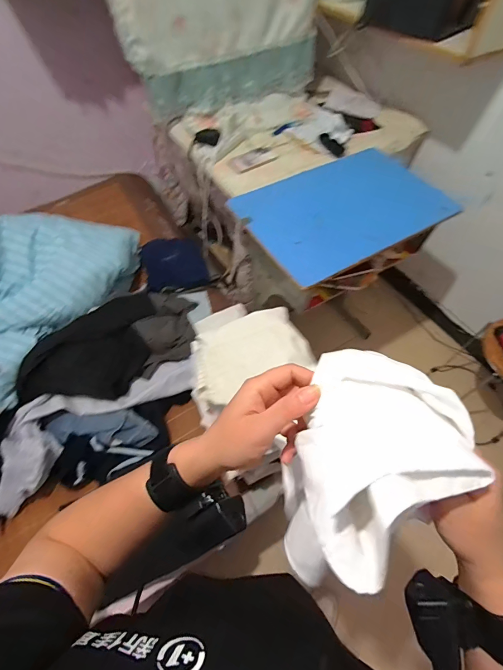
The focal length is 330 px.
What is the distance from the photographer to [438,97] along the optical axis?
1218 millimetres

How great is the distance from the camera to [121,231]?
48.61 inches

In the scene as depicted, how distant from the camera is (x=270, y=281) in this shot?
3.848 ft

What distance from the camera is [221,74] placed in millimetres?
1191

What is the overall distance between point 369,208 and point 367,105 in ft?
2.195

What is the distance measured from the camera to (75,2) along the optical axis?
46.58 inches

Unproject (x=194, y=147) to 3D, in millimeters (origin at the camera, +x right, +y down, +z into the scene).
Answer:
(-208, -687, 1227)

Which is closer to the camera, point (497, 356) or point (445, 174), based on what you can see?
point (497, 356)

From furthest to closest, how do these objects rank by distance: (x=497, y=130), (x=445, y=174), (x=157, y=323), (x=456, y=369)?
1. (x=456, y=369)
2. (x=445, y=174)
3. (x=497, y=130)
4. (x=157, y=323)

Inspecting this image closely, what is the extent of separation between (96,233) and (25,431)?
68.0 cm

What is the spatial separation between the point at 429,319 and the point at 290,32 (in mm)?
1380

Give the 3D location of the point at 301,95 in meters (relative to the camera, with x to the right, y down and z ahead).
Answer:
(0.208, -0.986, 1.376)

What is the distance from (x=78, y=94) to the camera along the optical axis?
1.420 m

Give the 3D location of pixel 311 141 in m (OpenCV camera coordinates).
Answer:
(0.224, -0.721, 1.247)

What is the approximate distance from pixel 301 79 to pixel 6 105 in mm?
1196

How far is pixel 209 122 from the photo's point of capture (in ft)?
4.095

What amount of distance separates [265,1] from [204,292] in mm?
974

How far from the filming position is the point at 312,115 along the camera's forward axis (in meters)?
1.329

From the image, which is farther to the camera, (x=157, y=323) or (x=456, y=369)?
(x=456, y=369)

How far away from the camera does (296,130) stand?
131.1cm

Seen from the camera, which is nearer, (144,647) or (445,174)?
(144,647)

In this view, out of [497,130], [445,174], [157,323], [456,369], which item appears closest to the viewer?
[157,323]

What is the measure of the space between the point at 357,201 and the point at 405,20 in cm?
50.0
